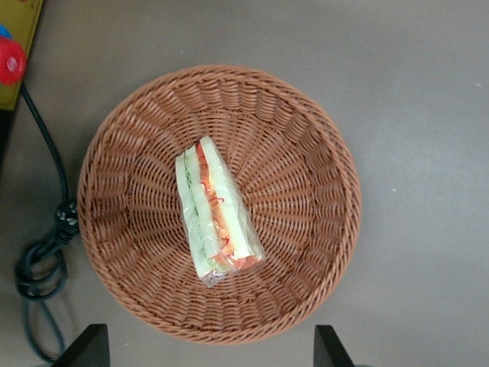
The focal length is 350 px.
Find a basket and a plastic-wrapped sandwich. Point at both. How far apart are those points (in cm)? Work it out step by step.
Basket: at (285, 151), depth ~ 38.2 cm
Plastic-wrapped sandwich: at (224, 242), depth ~ 29.5 cm
Gap across the image ~ 11.1 cm
Depth gap = 38.2 - 29.5 = 8.7 cm
Distance = sqrt(gap across the image**2 + depth gap**2) = sqrt(11.1**2 + 8.7**2) = 14.1 cm
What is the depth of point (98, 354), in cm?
13.8
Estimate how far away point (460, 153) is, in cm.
39.1
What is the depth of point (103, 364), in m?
0.14
